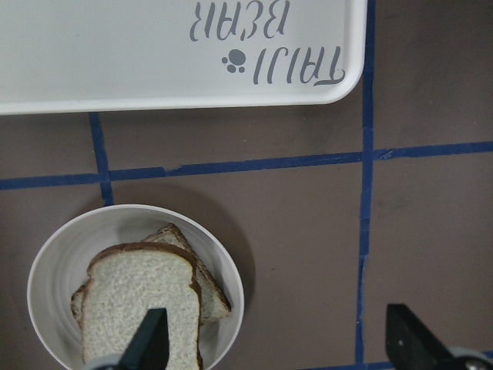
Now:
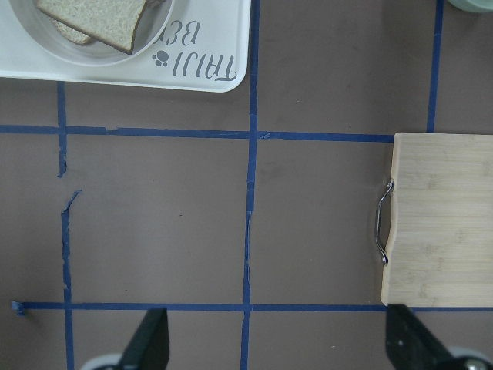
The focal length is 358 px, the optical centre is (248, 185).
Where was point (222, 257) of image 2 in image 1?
[329, 313]
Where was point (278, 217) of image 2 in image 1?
[401, 259]
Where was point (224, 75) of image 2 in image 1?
[327, 77]
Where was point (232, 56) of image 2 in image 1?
[338, 47]
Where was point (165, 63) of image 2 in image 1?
[241, 68]
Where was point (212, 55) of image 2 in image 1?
[309, 49]
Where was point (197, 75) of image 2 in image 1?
[288, 81]
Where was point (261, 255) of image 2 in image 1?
[379, 306]
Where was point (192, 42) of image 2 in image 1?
[280, 31]
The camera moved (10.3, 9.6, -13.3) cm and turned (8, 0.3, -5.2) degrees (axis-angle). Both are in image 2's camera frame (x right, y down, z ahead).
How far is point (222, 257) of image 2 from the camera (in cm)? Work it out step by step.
In image 1: (329, 313)
Lens distortion: small
With the camera's turn undone = (329, 313) rotated by (-8, -0.3, 5.2) degrees = (317, 380)
Parallax in y = 380 - 257 = 123 px
Pixels from centre = 380 - 185 = 195 px
Depth = (focal length * move down - pixels from centre * move ahead) / parallax = (358 * 9.6 - 195 * (-13.3)) / 123 = (3436.8 - (-2593.5)) / 123 = 6030.3 / 123 = 49.0 cm
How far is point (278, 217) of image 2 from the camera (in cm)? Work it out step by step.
In image 1: (401, 259)
Lens distortion: small
With the camera's turn undone = (401, 259) rotated by (-8, -0.3, 5.2) degrees = (395, 327)
Parallax in x = 395 - 278 = 117 px
Pixels from centre = 395 - 248 = 147 px
Depth = (focal length * move right - pixels from centre * move ahead) / parallax = (358 * 10.3 - 147 * (-13.3)) / 117 = (3687.4 - (-1955.1)) / 117 = 5642.5 / 117 = 48.2 cm
